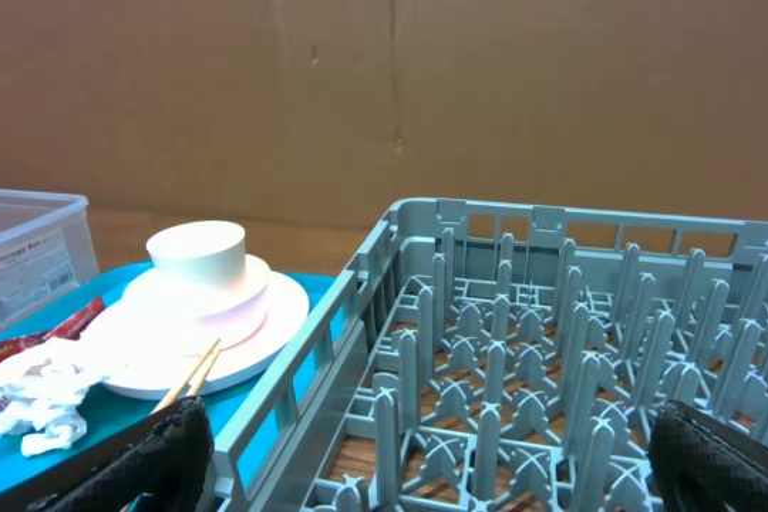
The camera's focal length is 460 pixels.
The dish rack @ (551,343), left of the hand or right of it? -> Right.
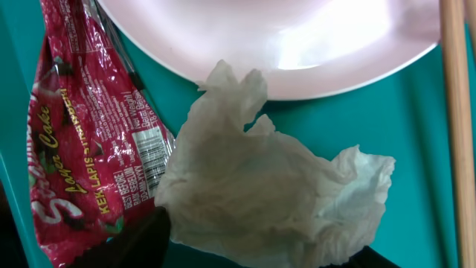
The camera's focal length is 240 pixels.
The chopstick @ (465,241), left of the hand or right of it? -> Right.
